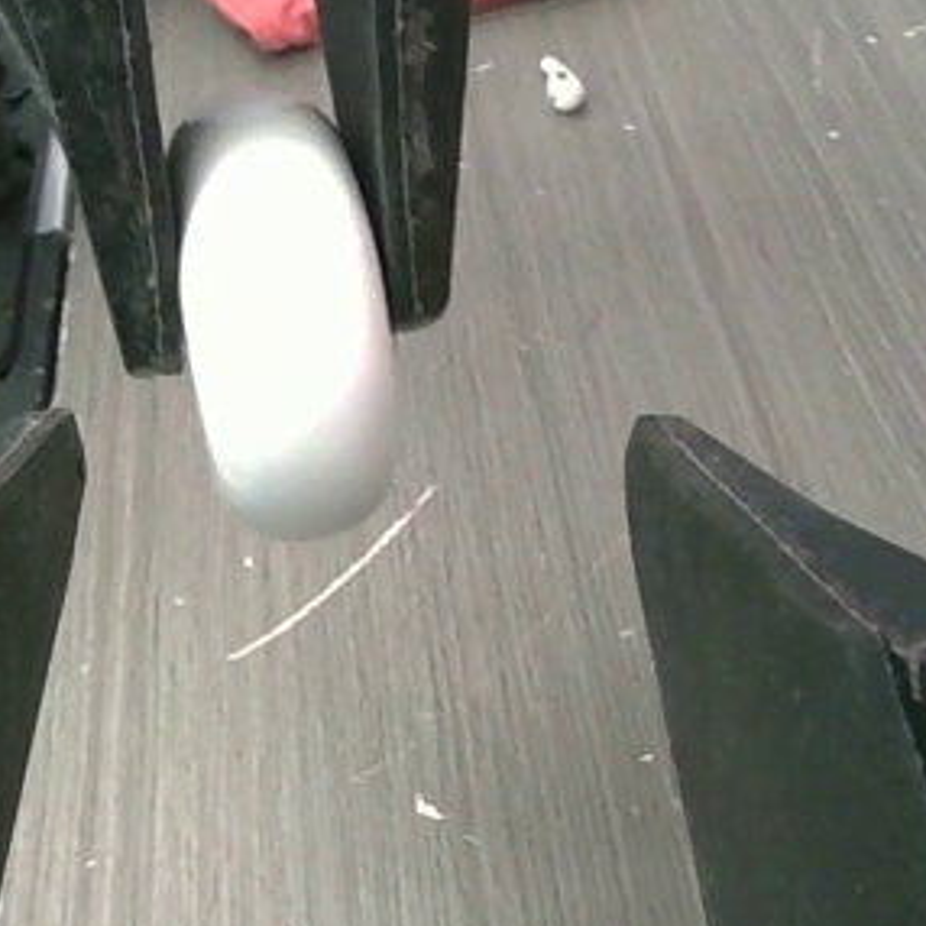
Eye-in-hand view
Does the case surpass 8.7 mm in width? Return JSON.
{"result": true}
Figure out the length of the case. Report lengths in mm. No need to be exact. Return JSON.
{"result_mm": 45}
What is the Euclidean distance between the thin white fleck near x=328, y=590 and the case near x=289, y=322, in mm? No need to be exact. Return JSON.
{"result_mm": 265}
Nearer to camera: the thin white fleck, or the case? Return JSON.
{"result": "case"}
